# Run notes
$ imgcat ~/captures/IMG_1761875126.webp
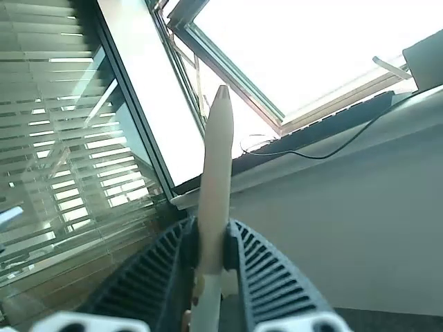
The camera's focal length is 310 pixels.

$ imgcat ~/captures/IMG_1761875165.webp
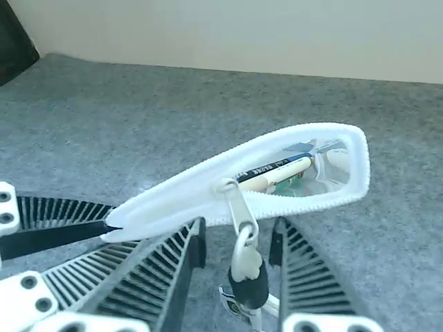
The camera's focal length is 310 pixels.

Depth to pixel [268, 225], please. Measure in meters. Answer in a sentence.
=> The camera is 0.290 m from pixel [268, 225].
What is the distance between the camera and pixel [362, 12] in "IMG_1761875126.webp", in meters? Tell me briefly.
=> 0.669 m from the camera.
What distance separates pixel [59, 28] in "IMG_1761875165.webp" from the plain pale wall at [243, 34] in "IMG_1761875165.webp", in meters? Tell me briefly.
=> Approximately 0.380 m.
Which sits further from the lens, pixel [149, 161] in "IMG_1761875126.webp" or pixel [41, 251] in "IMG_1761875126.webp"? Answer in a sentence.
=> Pixel [149, 161] in "IMG_1761875126.webp" lies farther out.
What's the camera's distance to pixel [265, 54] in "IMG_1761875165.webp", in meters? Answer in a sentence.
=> I'd say 0.465 m.
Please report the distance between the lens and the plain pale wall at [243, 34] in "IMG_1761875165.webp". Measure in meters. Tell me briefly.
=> 0.459 m from the camera.
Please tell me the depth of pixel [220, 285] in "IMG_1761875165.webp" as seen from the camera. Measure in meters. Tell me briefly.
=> Estimated at 0.257 m.
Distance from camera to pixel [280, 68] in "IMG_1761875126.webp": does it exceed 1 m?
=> No
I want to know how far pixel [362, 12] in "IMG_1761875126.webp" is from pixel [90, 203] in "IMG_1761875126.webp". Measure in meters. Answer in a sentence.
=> I'd say 0.704 m.
